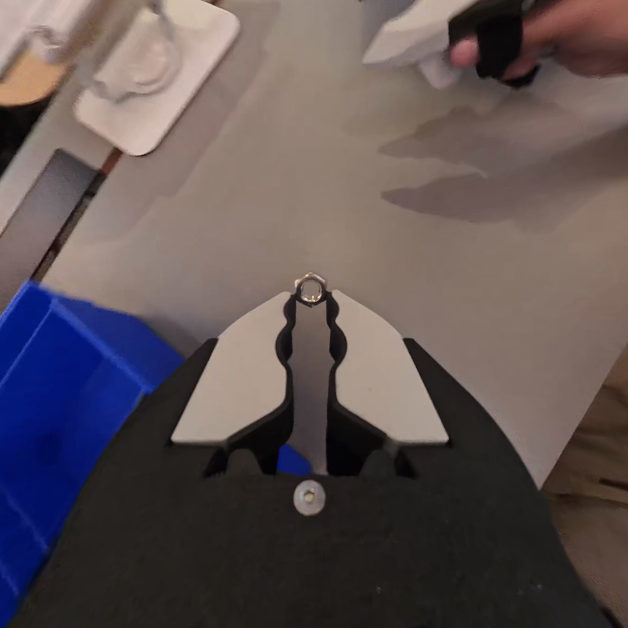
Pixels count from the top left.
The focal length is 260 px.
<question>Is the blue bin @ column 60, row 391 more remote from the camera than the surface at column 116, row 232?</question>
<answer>No</answer>
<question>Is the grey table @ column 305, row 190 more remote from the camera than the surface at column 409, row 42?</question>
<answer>Yes</answer>
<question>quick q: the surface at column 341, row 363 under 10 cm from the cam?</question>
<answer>Yes</answer>
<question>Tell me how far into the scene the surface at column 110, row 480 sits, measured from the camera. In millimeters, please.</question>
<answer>The surface at column 110, row 480 sits about 55 mm away.</answer>
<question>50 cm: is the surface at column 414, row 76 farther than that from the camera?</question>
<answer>No</answer>
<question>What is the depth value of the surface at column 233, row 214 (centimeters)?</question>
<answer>Approximately 30.8 cm.</answer>
